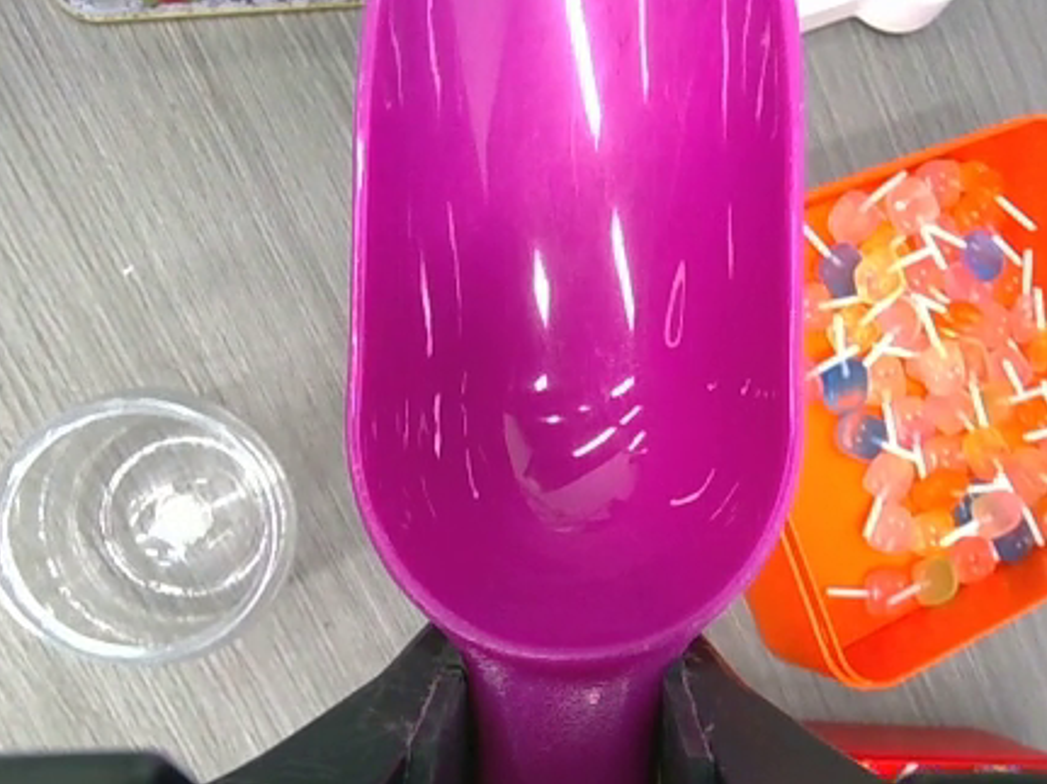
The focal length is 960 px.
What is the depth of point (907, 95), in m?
0.424
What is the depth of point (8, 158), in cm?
31.7
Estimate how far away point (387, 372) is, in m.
0.124
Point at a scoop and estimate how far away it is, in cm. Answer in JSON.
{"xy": [576, 355], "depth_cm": 13.6}
